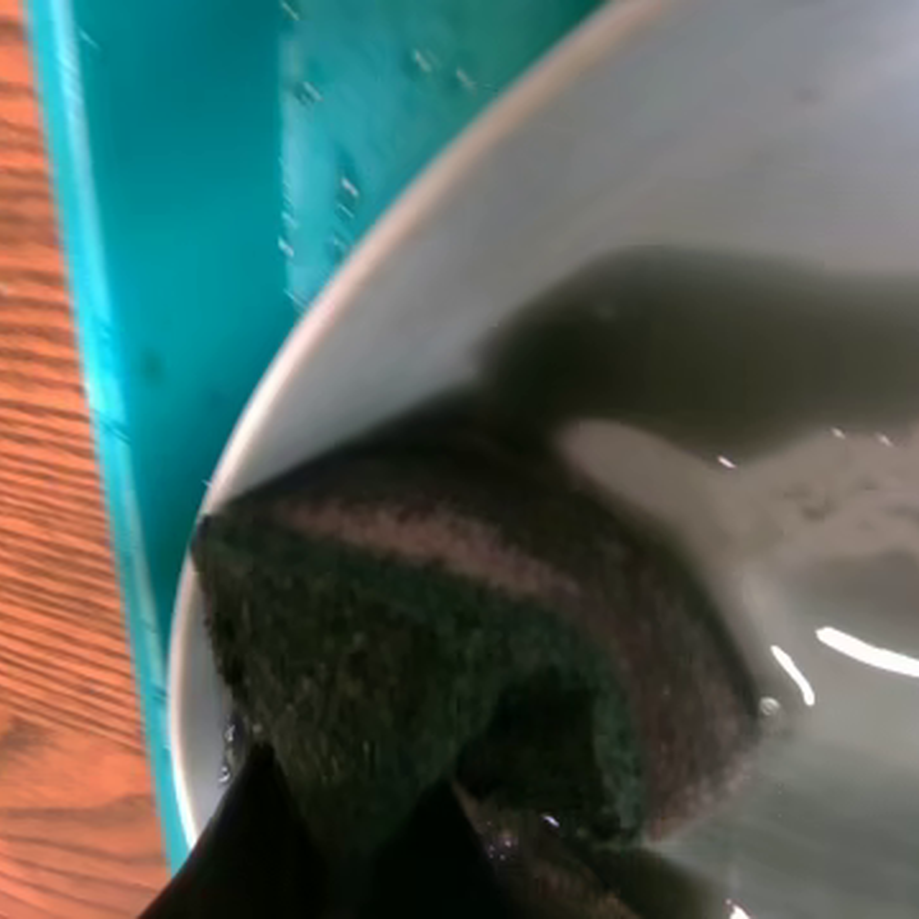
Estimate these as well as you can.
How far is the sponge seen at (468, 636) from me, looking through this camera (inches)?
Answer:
The depth is 2.7 in.
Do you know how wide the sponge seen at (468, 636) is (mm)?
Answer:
I'd say 39 mm.
